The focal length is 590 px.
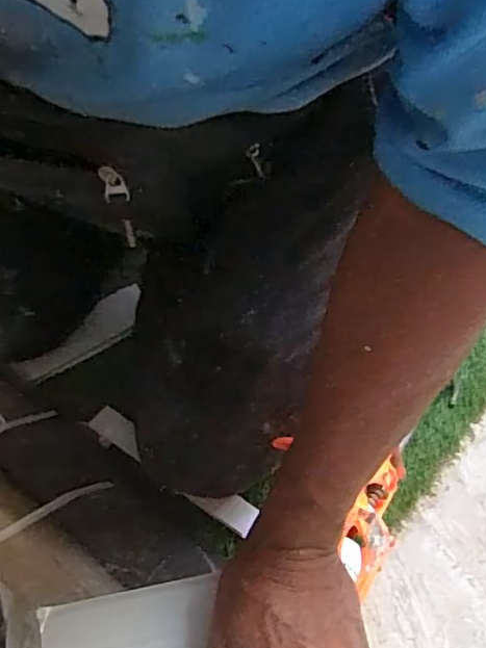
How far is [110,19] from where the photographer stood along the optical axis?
27.1 cm

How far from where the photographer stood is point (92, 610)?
14.58 inches

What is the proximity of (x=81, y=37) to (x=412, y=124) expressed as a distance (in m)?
0.152

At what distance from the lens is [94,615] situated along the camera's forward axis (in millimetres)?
368

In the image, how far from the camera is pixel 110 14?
0.878 feet

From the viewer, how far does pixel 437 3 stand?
0.209 meters

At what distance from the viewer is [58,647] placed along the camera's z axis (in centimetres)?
35.2

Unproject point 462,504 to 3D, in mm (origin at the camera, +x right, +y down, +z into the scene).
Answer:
(215, 178, 533)

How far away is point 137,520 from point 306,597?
0.774 feet

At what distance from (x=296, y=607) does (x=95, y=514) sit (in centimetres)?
24.8

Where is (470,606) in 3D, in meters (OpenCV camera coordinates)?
(0.211, 0.262, 0.490)

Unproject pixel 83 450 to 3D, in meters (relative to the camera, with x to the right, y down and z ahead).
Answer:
(-0.157, 0.132, 0.598)

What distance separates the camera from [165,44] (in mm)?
251

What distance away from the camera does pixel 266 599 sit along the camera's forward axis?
33.4cm

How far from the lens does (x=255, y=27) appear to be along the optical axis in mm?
237
